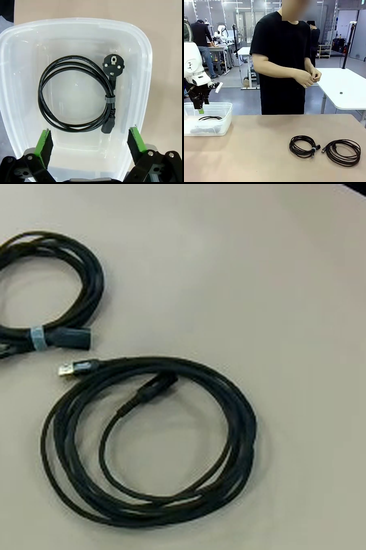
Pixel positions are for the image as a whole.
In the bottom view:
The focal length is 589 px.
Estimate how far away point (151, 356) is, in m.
0.496
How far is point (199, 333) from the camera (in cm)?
50.2
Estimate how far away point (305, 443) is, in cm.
45.7
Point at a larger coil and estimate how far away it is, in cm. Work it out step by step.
Pixel: (61, 456)
Edge pixels: (41, 443), (255, 443)
Size in pixels = 255 - 41 = 214 px
Real size ≈ 17.1 cm
Distance from the camera = focal length × real size / size in pixels = 589 × 17.1 / 214 = 47.1 cm
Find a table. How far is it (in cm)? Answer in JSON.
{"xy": [308, 296], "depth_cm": 51.3}
